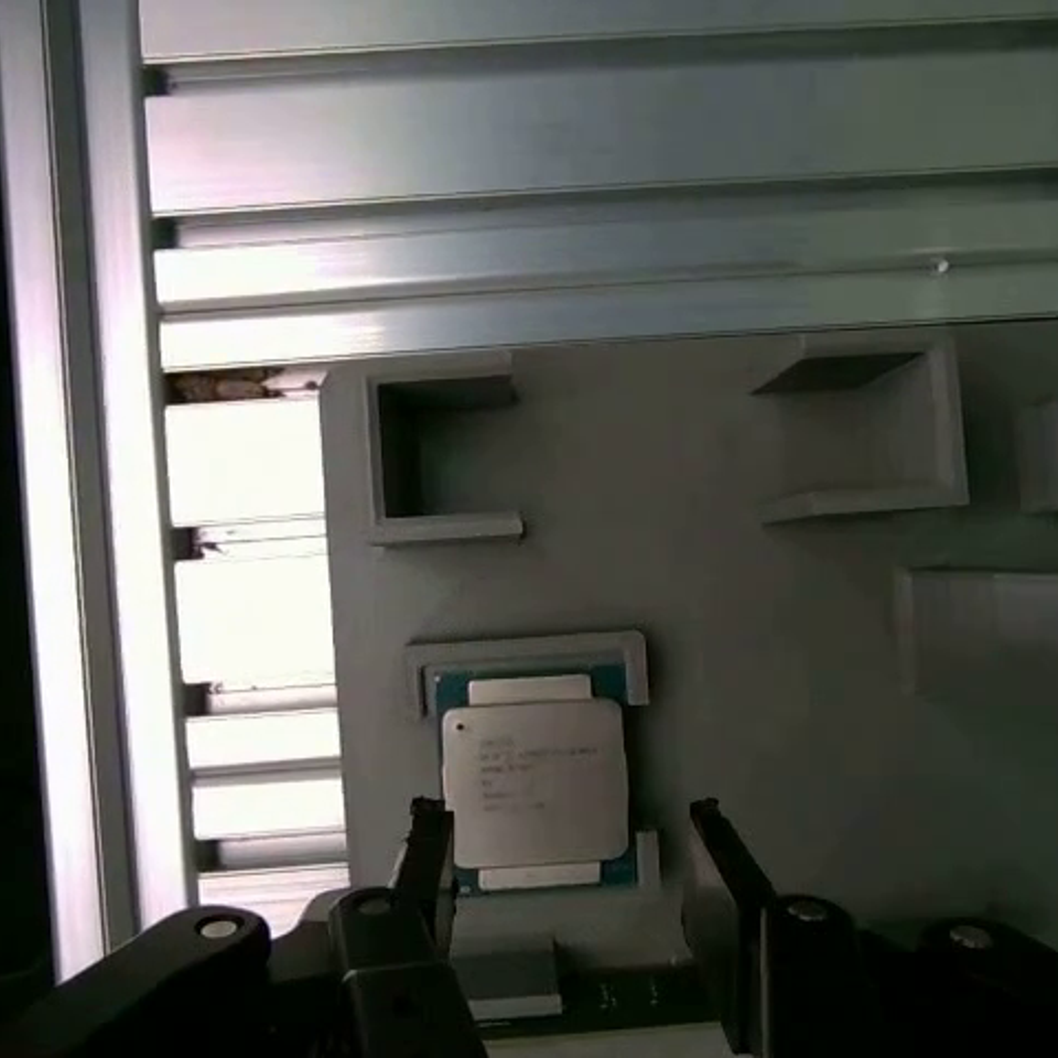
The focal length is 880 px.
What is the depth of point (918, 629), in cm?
21.3
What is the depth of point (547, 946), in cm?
21.4
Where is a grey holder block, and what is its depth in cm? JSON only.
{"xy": [867, 402], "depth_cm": 21.3}
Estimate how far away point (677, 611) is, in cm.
21.8
